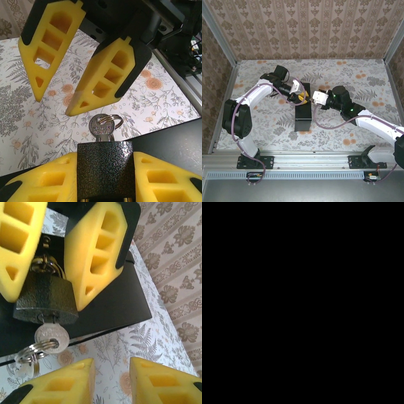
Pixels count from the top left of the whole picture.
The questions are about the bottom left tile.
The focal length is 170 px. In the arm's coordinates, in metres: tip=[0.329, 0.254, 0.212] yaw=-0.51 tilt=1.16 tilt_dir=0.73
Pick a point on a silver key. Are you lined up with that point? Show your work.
Silver key: pixel (52, 336)
Where the gripper would land if lowered vertically: (25, 396)
Error right in the image ≈ -0.037 m (measured parallel to the ground, though from here the point appears right of the landing spot)
Error up in the image ≈ 0.008 m
Image right, in the arm's axes = (cos(yaw), sin(yaw)) = (cos(-0.51), sin(-0.51)) = (0.873, -0.488)
Image up, in the arm's axes = (-sin(yaw), cos(yaw)) = (0.488, 0.873)
Move = error right × image right + error up × image up = -0.037 × (0.873, -0.488) + 0.008 × (0.488, 0.873) = (-0.028, 0.025) m
Target = tip + move = (0.329, 0.254) + (-0.028, 0.025) = (0.301, 0.279) m
Length of the move = √((-0.028)² + 0.025²) = 0.038 m
Lined up (within 0.02 m)? 0.038 ≥ 0.02, so no
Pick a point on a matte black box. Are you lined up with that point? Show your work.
Matte black box: pixel (113, 303)
Where the gripper would land if lowered vertically: (25, 396)
Error right in the image ≈ 0.018 m
Error up in the image ≈ 0.062 m
Image right, in the arm's axes = (cos(yaw), sin(yaw)) = (cos(-0.51), sin(-0.51)) = (0.873, -0.488)
Image up, in the arm's axes = (-sin(yaw), cos(yaw)) = (0.488, 0.873)
Move = error right × image right + error up × image up = 0.018 × (0.873, -0.488) + 0.062 × (0.488, 0.873) = (0.046, 0.045) m
Target = tip + move = (0.329, 0.254) + (0.046, 0.045) = (0.375, 0.299) m
Length of the move = √(0.046² + 0.045²) = 0.064 m
Lined up (within 0.02 m)? 0.064 ≥ 0.02, so no
